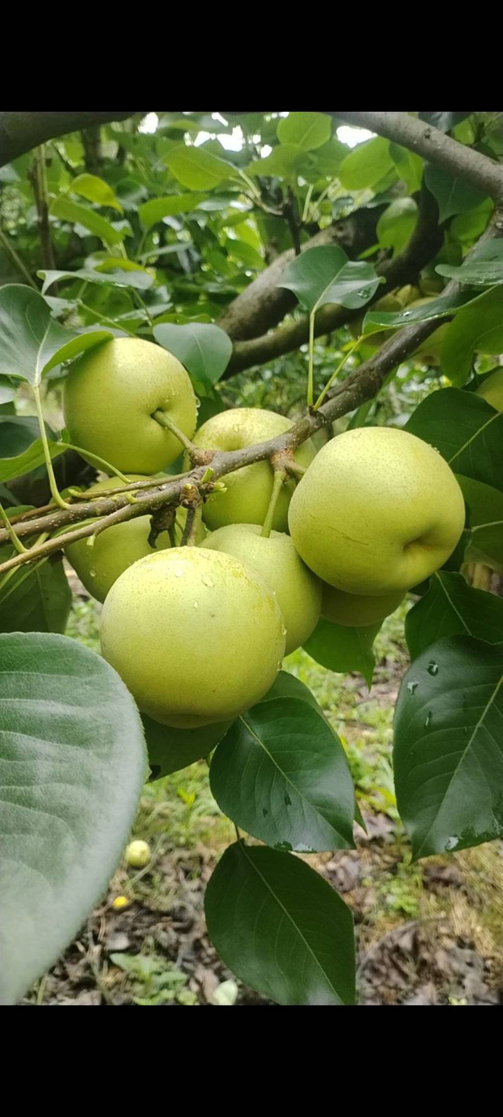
Input: The green leaf at column 281, row 927 — real length? Answer in cm. No need to be exact.
Output: 10 centimetres.
Input: I'm curious how wide the yellow-green pear at column 192, row 636 is. Answer in cm. No need to be exact.
Output: 7 centimetres.
Input: The pear stem at column 273, row 502 is how far from the camera? Answer in cm. No need to be exact.
Output: 40 centimetres.
Input: How far does the camera sit from the cluster of pear at column 238, row 563? Answer in cm. No need to be exact.
Output: 34 centimetres.
Input: What's the actual width across the green leaf at column 281, row 927? Answer in cm. No need to be exact.
Output: 7 centimetres.
Input: Find the true width of the cluster of pear at column 238, row 563. Answer in cm. No need to be exact.
Output: 17 centimetres.
Input: which is deeper the yellow-green pear at column 192, row 636 or the green leaf at column 281, row 927
Output: The green leaf.
